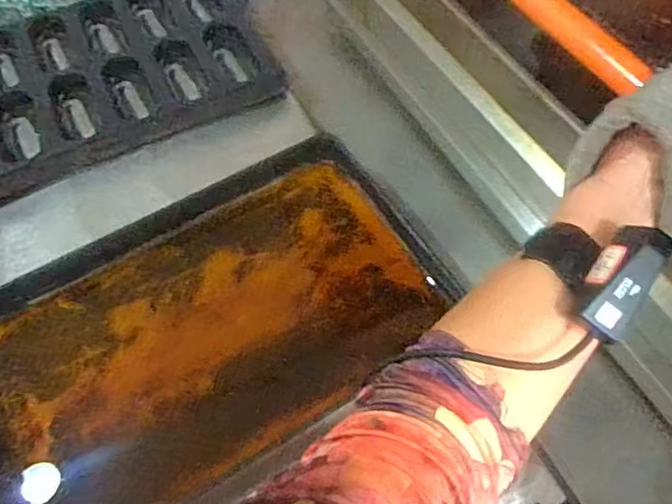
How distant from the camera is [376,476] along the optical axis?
10.83 inches

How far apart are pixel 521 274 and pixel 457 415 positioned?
0.10 metres

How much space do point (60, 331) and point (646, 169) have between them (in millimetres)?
763

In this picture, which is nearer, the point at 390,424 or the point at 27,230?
the point at 390,424

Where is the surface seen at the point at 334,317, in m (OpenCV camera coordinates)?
(0.000, 0.093, 0.815)

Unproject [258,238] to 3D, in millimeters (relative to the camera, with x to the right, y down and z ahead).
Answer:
(-115, -19, 891)

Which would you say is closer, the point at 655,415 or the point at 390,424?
the point at 390,424

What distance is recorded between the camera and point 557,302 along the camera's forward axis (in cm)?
35.2

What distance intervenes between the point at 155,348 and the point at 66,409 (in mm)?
128

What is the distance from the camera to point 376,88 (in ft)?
3.83

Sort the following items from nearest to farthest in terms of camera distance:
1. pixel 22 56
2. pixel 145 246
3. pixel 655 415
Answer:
pixel 655 415 < pixel 145 246 < pixel 22 56

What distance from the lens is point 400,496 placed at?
269mm

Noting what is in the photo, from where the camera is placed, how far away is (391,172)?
3.831 ft

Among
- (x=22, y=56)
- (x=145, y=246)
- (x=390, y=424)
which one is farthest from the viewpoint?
(x=22, y=56)

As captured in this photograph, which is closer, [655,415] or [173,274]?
[655,415]

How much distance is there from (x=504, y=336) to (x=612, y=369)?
493 millimetres

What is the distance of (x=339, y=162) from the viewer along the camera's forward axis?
0.93m

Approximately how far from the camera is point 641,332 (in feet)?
2.35

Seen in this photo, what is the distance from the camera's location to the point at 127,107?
1.09 metres

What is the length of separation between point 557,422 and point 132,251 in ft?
2.17

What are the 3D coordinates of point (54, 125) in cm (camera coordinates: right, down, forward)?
(-49.4, -22.3, 108.6)

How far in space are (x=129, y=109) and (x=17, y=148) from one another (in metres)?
0.20

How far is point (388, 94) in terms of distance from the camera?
1156 mm
